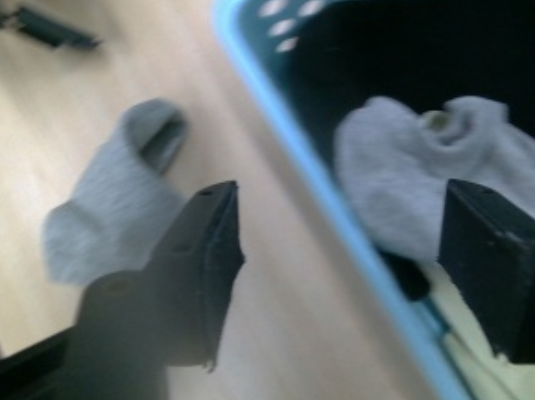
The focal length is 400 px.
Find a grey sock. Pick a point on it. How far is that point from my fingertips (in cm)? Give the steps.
Where the fingertips would meet: pixel (337, 209), depth: about 11.2 cm
Grey sock: pixel (104, 229), depth: about 20.1 cm
Ahead = object depth - fingertip depth = 20.1 - 11.2 = 8.9 cm
Right of the fingertips: about -11.0 cm
Down from the fingertips: about 1.5 cm
Straight-line distance = sqrt(ahead^2 + right^2 + down^2) = sqrt(8.9^2 + (-11.0)^2 + 1.5^2) = 14.2 cm
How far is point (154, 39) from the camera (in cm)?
23.2
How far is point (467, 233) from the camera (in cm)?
8.7
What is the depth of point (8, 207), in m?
0.23
